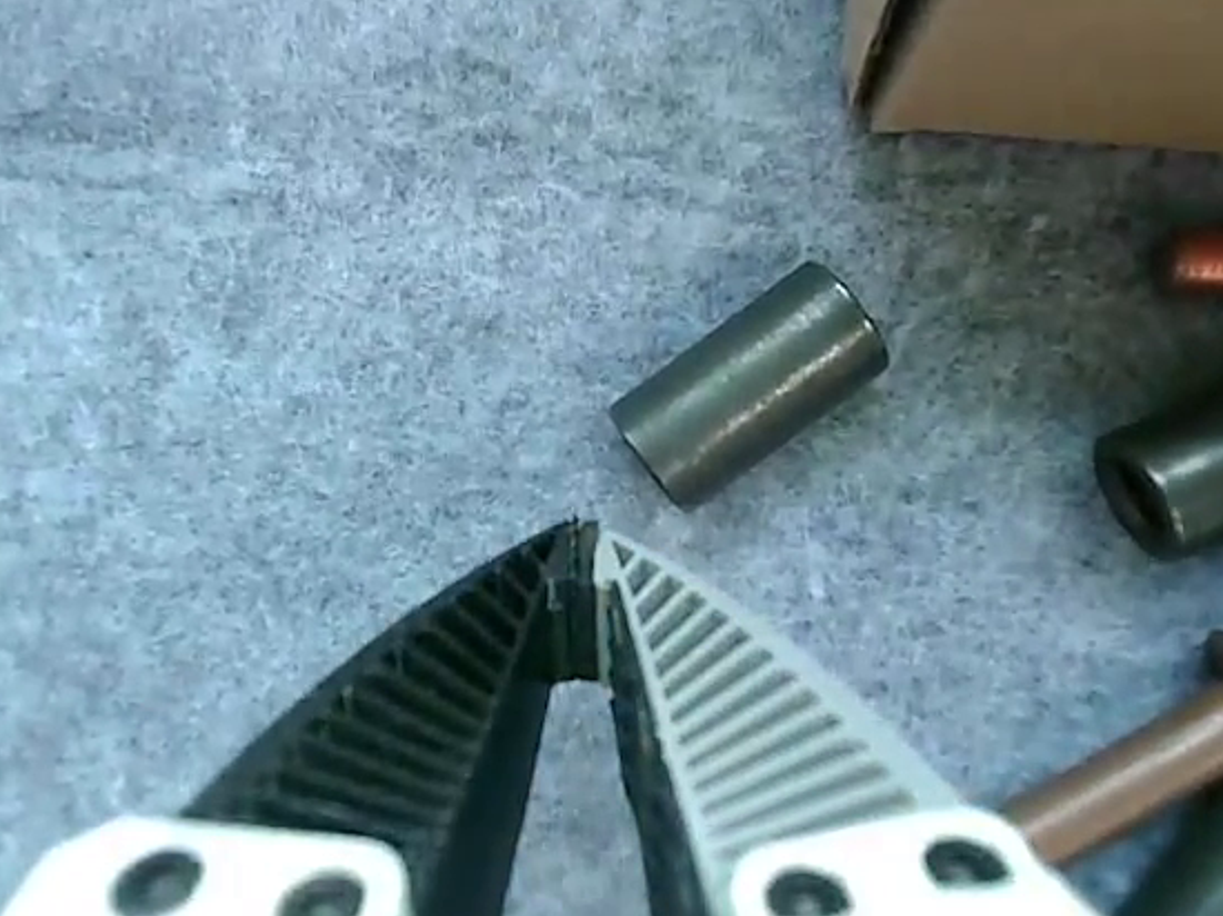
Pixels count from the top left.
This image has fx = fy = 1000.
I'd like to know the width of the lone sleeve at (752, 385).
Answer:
0.7 inches
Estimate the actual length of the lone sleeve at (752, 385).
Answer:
1.3 inches
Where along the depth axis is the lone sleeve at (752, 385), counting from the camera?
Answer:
4.9 inches
